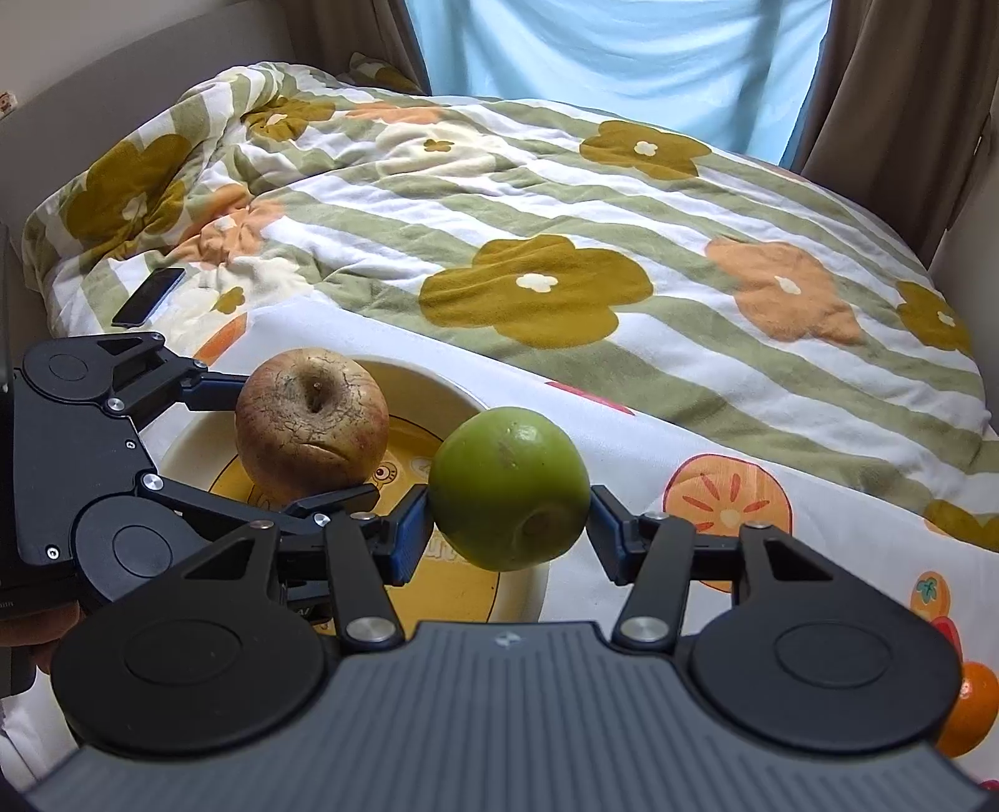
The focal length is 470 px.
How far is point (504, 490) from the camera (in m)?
0.117
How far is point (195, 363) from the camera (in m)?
0.178
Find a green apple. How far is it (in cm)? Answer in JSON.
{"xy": [507, 478], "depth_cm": 11.7}
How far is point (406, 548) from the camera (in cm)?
10.4
